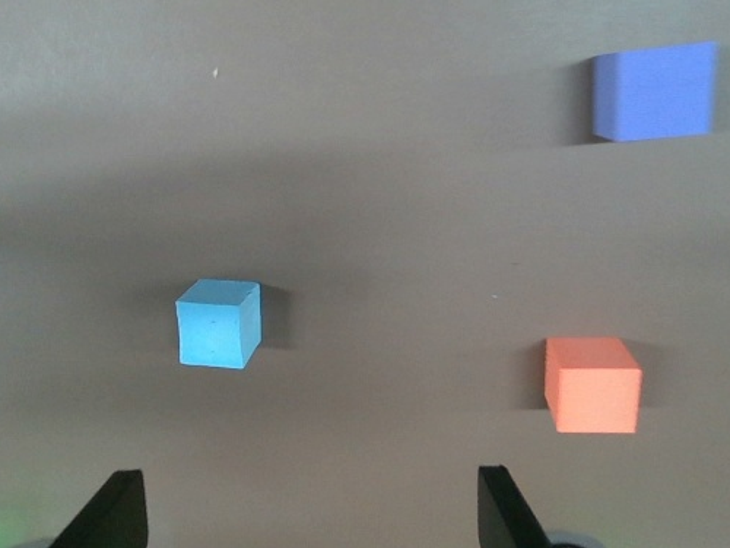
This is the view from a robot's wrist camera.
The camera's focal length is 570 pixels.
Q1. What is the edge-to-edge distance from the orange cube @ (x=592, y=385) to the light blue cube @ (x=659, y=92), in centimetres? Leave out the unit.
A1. 18

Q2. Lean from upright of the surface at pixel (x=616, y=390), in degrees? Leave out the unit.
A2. 84

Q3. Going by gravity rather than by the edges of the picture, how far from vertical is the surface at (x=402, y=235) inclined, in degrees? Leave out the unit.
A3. 90

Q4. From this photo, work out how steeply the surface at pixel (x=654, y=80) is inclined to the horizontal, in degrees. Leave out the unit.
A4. 2

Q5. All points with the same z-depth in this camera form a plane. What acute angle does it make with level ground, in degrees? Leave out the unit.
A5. 21

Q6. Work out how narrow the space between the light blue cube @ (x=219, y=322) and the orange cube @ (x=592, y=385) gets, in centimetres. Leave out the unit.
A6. 26

